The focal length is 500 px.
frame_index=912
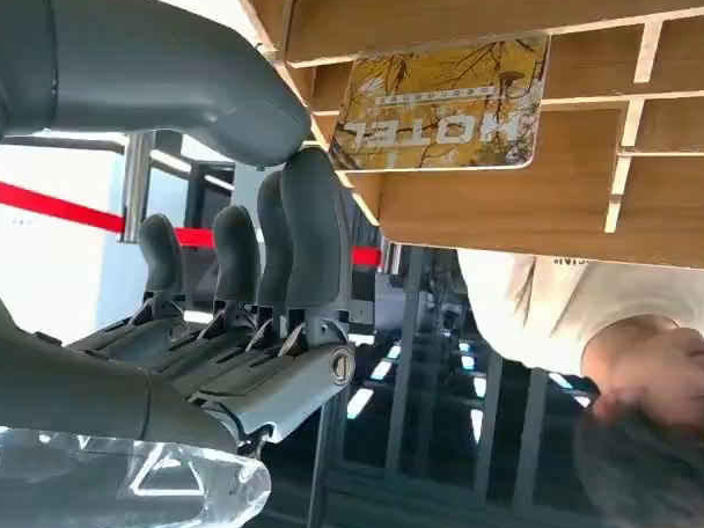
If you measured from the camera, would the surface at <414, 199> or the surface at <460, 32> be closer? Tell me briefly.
the surface at <460, 32>

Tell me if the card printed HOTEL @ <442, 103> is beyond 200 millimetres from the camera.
nope

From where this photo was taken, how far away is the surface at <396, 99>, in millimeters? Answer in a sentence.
It's roughly 141 millimetres from the lens.

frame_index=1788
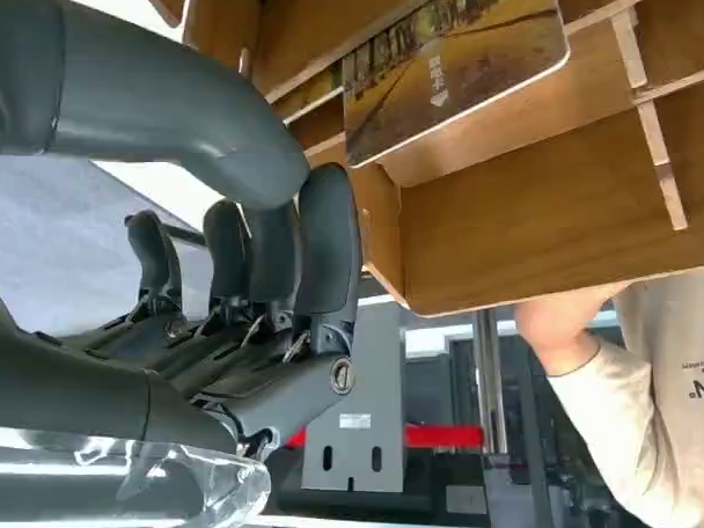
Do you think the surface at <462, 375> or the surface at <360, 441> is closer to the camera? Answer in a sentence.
The surface at <360, 441> is the nearer one.

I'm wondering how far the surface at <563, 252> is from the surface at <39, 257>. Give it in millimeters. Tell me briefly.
Roughly 2620 millimetres in a straight line.

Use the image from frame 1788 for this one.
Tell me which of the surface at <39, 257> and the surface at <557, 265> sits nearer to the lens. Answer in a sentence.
That's the surface at <557, 265>.

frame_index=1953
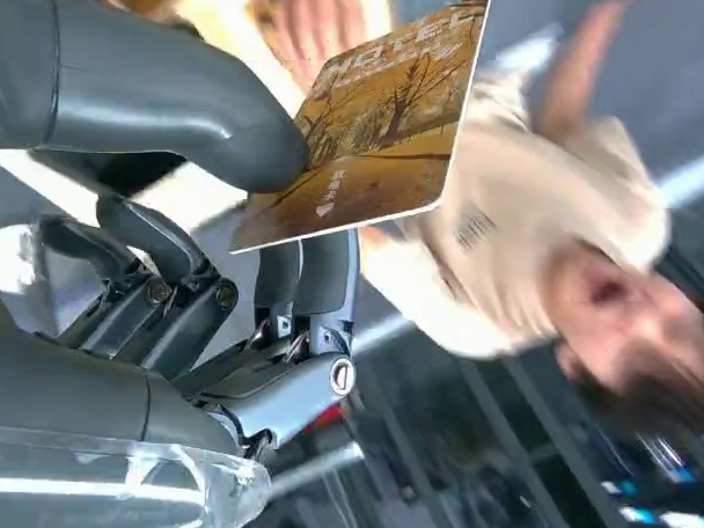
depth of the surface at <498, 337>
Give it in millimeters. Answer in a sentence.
That's 804 millimetres.

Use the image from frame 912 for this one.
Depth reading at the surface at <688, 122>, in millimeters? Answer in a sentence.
Its depth is about 155 millimetres.

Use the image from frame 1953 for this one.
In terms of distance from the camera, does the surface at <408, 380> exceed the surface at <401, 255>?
yep

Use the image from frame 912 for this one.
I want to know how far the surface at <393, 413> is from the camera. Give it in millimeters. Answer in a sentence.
I'd estimate 3540 millimetres.

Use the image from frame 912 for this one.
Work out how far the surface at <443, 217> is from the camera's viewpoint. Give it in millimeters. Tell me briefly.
About 232 millimetres from the camera.

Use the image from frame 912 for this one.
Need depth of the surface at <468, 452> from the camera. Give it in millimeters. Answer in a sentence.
It's 3399 millimetres away.

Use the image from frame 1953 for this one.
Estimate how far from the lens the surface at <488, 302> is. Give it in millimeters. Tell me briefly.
About 804 millimetres from the camera.

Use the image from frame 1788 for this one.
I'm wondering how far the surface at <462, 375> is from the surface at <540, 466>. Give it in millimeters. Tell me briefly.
Best guess: 715 millimetres.

